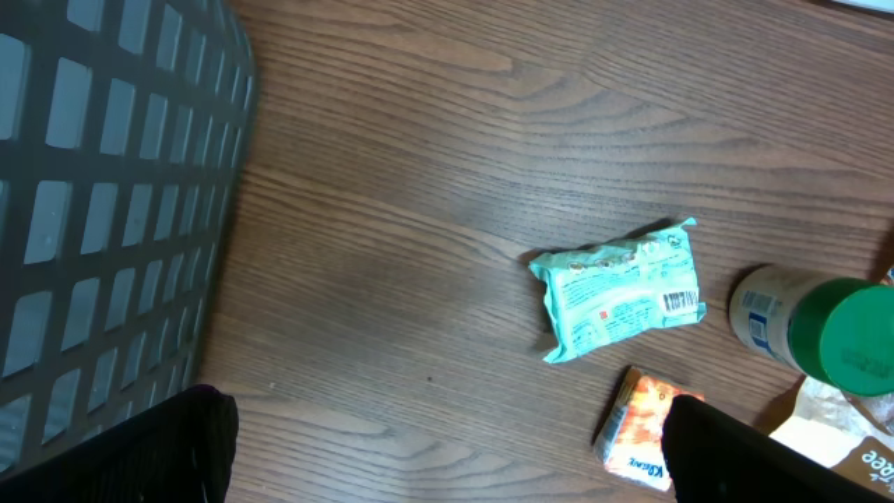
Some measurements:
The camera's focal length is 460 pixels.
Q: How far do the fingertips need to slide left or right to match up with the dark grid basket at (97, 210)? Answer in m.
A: Left 0.124 m.
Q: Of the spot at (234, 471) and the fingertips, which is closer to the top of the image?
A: The fingertips.
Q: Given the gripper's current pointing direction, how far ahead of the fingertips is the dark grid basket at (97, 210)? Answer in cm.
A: Approximately 7.8 cm.
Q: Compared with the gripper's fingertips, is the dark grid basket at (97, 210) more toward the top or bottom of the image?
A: Top.
